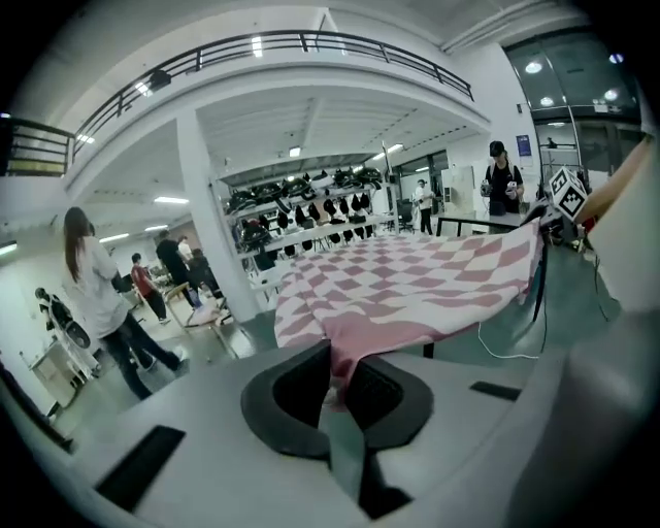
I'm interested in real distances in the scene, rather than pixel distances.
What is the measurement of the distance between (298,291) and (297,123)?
3.025 m

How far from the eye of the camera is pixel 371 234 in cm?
259.3

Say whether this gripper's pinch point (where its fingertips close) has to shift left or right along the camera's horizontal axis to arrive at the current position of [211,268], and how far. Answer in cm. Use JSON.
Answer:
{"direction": "left", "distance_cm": 120.6}

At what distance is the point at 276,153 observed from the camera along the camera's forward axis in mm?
3020

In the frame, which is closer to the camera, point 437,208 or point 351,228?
point 351,228

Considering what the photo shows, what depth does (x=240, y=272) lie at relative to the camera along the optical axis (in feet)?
4.997

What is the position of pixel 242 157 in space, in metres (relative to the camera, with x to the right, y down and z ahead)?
(-1.929, -2.274, 2.733)

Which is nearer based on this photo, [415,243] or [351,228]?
[415,243]

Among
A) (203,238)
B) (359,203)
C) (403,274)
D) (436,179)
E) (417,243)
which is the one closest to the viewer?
(403,274)

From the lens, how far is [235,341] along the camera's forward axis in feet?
4.384

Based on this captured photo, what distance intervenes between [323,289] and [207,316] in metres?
1.131

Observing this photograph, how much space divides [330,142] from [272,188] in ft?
9.251

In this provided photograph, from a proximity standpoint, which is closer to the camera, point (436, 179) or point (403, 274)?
point (403, 274)

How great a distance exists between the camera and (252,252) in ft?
4.846

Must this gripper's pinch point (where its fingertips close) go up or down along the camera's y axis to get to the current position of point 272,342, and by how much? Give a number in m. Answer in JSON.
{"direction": "down", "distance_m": 0.683}

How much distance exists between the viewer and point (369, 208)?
2374 millimetres

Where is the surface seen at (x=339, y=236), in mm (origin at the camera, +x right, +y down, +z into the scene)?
(116, -392, 2365)

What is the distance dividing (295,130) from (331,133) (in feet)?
2.793

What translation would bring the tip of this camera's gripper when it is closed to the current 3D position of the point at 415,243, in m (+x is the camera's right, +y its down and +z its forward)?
(0.395, -0.143, 0.596)

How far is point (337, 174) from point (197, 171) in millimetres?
1494

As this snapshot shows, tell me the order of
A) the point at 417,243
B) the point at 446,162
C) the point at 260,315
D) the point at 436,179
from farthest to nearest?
the point at 436,179
the point at 446,162
the point at 260,315
the point at 417,243

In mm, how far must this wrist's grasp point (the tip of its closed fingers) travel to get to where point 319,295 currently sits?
332

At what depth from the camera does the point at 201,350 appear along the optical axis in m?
1.246

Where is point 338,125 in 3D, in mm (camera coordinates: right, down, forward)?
(129, -2698, 2492)

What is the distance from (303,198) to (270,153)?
2.605m

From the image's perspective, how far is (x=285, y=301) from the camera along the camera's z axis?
1.492 ft

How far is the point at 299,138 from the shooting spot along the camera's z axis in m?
2.671
